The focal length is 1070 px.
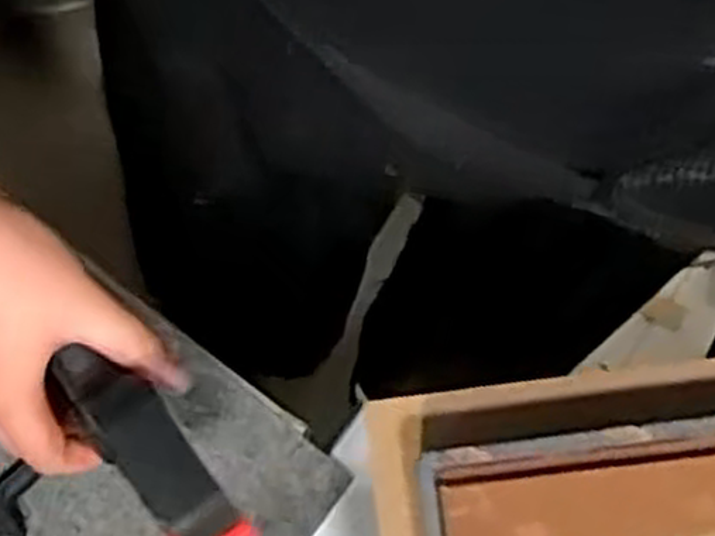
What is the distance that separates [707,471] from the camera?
365mm

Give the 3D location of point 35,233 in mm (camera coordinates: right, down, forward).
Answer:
(-130, -14, 423)

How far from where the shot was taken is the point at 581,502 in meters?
0.364

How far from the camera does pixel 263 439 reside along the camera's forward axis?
0.661 metres

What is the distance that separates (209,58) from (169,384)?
13.7cm

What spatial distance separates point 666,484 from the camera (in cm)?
36.4

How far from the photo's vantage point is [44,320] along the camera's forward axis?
426mm

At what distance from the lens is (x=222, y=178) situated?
604mm

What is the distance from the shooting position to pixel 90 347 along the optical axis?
1.447 feet

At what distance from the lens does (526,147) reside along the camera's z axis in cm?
41.8

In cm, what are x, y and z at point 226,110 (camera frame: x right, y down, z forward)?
(-6.0, -7.1, 49.2)

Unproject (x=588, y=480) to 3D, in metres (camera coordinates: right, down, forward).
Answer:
(0.077, 0.072, 0.366)

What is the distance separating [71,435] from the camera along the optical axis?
472 millimetres
